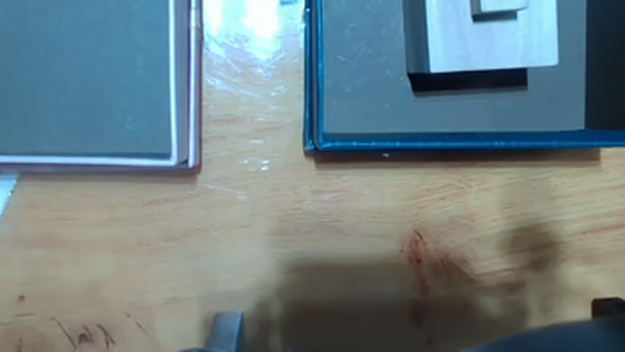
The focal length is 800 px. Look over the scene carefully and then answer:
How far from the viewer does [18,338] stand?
1.404 feet

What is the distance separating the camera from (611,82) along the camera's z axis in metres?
0.395

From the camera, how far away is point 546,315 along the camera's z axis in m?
0.439

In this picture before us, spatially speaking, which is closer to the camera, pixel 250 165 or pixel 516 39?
pixel 516 39

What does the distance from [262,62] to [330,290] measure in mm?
127

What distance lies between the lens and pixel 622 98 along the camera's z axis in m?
0.386

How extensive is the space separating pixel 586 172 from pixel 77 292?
279 millimetres

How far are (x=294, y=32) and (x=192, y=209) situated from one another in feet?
0.359

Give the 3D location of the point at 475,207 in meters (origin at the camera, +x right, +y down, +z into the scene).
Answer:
(0.087, 0.017, 0.433)

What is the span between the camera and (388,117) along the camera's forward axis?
1.389 feet

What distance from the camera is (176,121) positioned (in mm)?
345

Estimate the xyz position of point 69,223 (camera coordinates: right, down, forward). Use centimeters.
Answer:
(-13.0, 2.6, 42.4)

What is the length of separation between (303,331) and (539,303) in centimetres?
12.6

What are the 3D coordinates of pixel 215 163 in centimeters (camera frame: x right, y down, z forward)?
(-5.2, -0.7, 42.6)

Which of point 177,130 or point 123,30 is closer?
point 177,130

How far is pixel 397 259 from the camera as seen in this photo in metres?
0.434

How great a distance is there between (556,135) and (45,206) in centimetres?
26.4

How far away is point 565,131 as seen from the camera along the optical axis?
1.373ft

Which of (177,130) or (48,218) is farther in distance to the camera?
(48,218)

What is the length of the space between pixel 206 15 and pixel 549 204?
0.685ft

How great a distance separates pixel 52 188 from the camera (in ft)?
1.386
